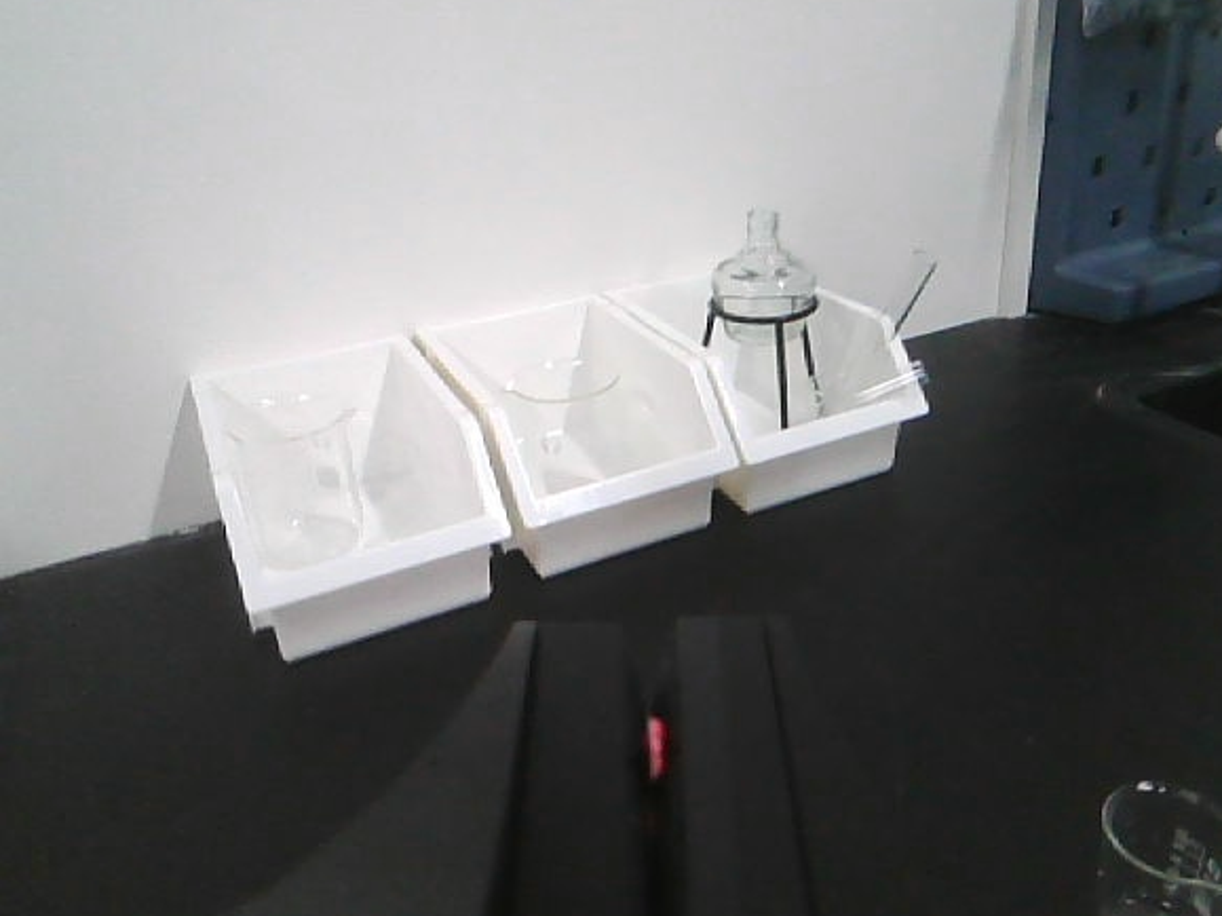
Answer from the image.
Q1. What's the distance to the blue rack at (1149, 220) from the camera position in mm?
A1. approximately 1087mm

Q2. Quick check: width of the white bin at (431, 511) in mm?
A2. approximately 149mm

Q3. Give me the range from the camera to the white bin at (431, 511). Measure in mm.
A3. approximately 691mm

